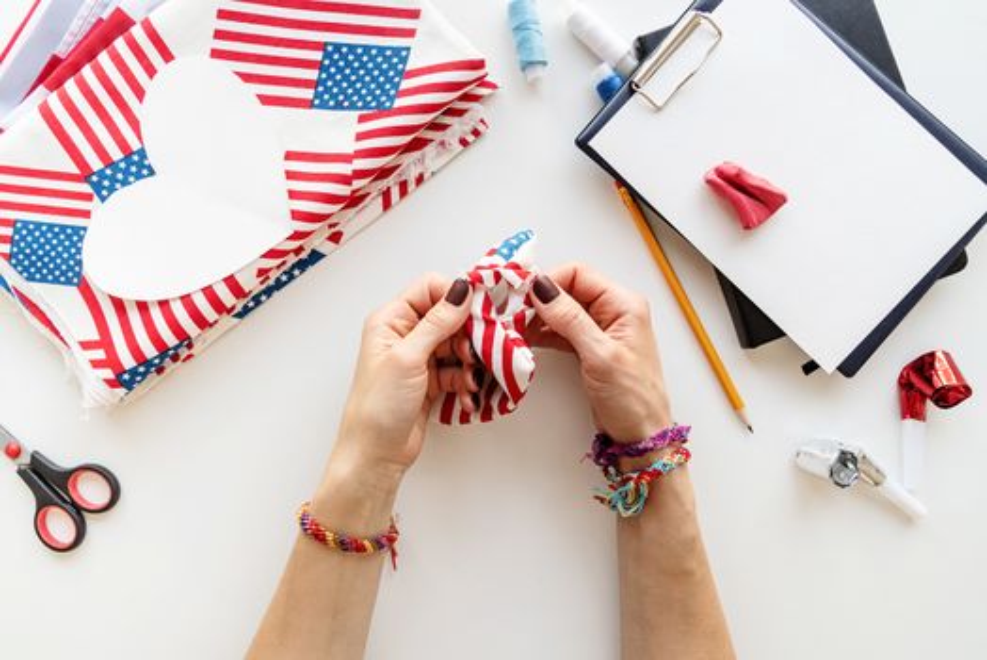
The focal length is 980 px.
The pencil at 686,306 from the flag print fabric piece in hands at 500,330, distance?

It comes to 14 cm.

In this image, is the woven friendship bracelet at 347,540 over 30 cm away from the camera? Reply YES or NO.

YES

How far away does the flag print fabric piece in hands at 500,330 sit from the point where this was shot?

It's about 57 cm away.

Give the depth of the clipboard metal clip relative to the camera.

The depth is 61 cm.

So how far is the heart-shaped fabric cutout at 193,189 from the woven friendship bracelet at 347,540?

That's roughly 23 cm.

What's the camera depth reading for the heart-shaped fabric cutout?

The heart-shaped fabric cutout sits about 60 cm away.

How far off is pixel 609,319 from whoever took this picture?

Pixel 609,319 sits about 61 cm away.

